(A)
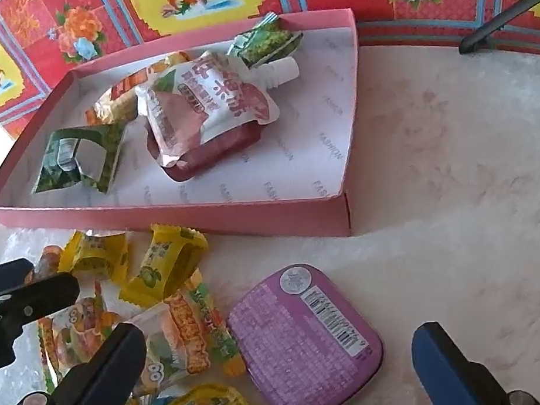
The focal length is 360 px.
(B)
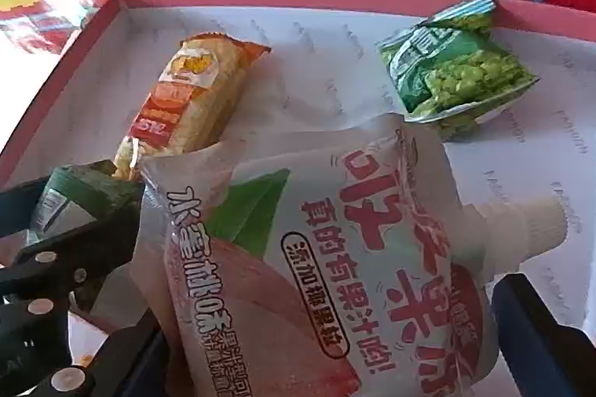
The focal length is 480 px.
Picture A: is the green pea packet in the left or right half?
Left.

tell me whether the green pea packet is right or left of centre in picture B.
Right.

